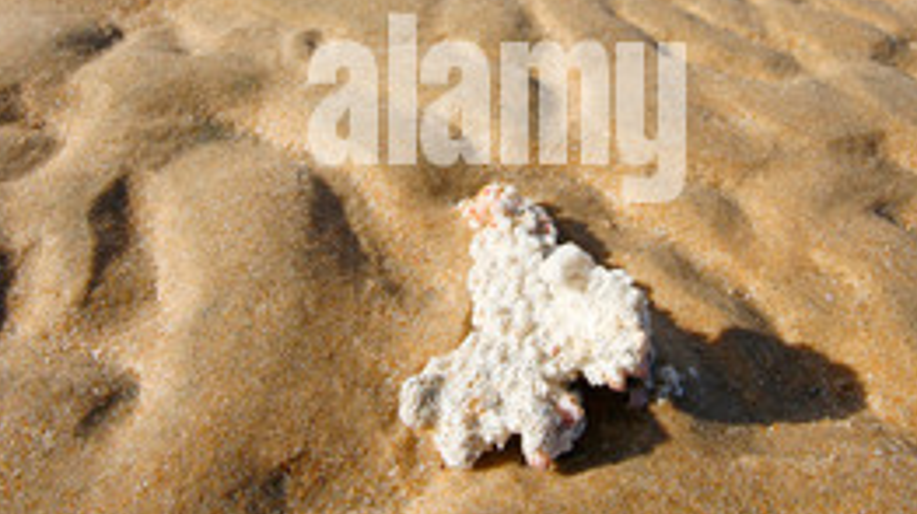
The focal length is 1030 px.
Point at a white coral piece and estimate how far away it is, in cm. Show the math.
Pixel: (530, 340)
Edge pixels: (463, 466), (568, 243)
Apparent size = sqrt((568 - 463)^2 + (466 - 243)^2) = 246 px
Actual size: about 7.5 cm
Distance from the camera = focal length * actual size / apparent size = 1030 * 7.5 / 246 = 31.4 cm
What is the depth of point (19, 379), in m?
0.326
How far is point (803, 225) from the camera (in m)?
0.401
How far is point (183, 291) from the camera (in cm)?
35.6
